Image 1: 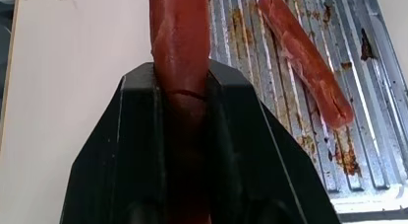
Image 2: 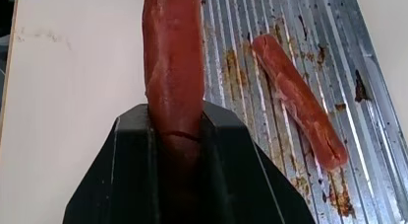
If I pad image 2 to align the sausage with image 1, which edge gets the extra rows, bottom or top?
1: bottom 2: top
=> 1
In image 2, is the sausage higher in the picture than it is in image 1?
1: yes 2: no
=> 2
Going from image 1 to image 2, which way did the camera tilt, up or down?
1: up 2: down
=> 1
